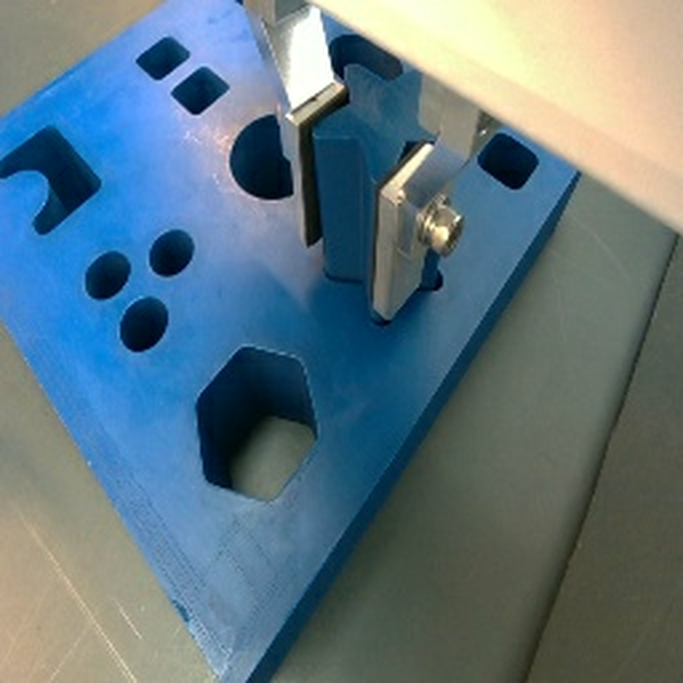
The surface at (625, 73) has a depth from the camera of 61 millimeters.
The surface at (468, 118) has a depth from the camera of 94 millimeters.
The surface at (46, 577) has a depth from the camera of 175 millimeters.
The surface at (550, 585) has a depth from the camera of 169 millimeters.
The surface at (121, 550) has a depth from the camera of 179 millimeters.
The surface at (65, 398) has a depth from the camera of 153 millimeters.
